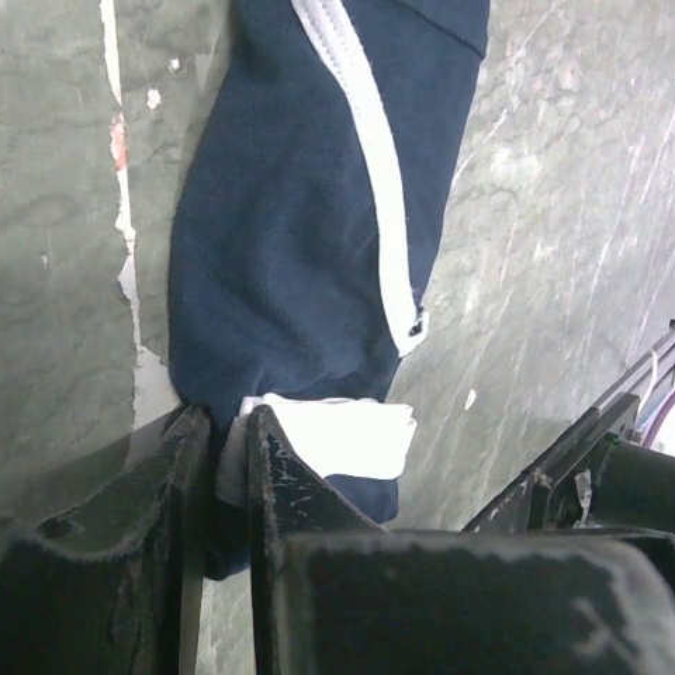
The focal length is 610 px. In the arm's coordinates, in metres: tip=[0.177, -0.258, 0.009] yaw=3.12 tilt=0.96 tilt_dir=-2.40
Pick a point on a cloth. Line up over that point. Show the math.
Cloth: at (293, 326)
Spot straight below the gripper: (208, 404)
Offset right in the picture ≈ 0.018 m
Offset up in the picture ≈ 0.019 m
Picture right, in the arm's axes = (cos(yaw), sin(yaw)) = (cos(3.12), sin(3.12)) = (-1.000, 0.022)
Picture up, in the arm's axes = (-sin(yaw), cos(yaw)) = (-0.022, -1.000)
Move = offset right × picture right + offset up × picture up = 0.018 × (-1.000, 0.022) + 0.019 × (-0.022, -1.000) = (-0.018, -0.019) m
New position = tip + move = (0.177, -0.258) + (-0.018, -0.019) = (0.159, -0.277) m
Distance to move = √((-0.018)² + (-0.019)²) = 0.026 m
Lined up before the move (within 0.02 m)? 0.026 ≥ 0.02, so no
